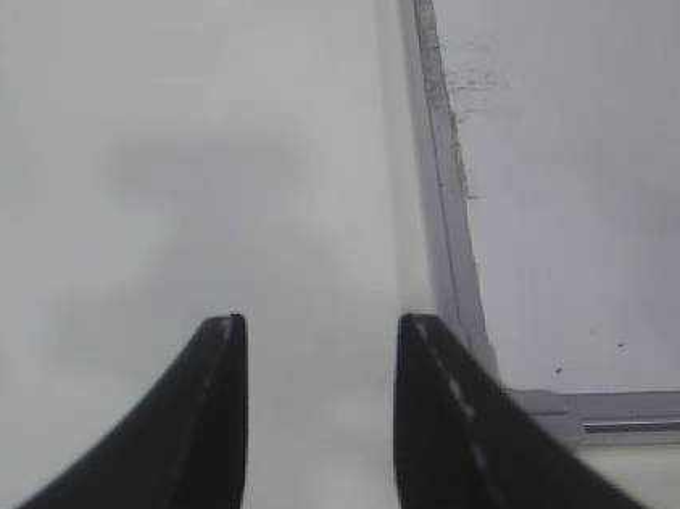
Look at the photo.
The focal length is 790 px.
the board seen at (629,126) side-to-side offset: right by 15.0 cm
the board seen at (629,126) depth: 38.0 cm
